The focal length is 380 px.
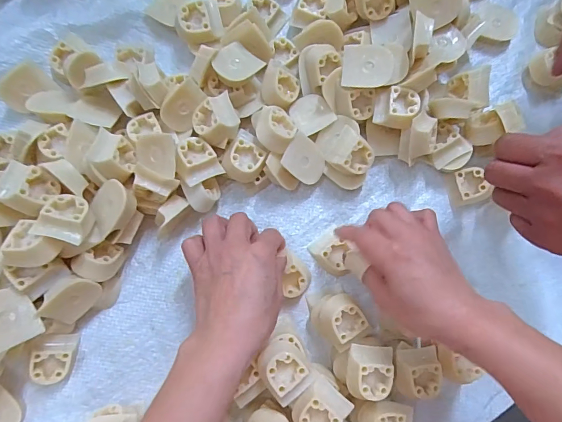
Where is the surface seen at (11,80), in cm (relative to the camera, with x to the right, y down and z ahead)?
(-26.2, -12.7, 37.8)

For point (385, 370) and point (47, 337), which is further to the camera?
point (47, 337)

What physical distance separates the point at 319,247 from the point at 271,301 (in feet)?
0.357

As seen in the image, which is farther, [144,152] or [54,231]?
[144,152]

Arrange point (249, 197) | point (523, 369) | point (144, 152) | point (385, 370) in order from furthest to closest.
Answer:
point (249, 197), point (144, 152), point (385, 370), point (523, 369)

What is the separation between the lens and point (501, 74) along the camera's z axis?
16.08 inches

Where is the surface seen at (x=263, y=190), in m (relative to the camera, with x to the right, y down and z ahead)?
(-0.017, -0.021, 0.389)

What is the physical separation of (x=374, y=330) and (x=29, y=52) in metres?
0.442

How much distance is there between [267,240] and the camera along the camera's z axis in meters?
0.308

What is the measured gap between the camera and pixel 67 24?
0.393 meters

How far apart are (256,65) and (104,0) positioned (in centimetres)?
18.1

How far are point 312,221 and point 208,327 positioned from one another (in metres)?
0.157

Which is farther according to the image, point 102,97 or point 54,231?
point 102,97

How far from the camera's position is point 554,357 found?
0.763ft

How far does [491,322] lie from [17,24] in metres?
0.512

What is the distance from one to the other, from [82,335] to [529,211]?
0.406 meters

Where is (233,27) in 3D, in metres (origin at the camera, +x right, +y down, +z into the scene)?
(-0.046, -0.180, 0.371)

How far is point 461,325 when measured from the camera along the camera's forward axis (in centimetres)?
25.6

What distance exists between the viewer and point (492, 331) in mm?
249

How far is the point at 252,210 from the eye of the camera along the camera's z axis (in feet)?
1.272

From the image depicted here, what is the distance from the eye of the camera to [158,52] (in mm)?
408

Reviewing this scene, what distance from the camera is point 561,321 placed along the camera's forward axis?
0.378m

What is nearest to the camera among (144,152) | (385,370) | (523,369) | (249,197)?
(523,369)
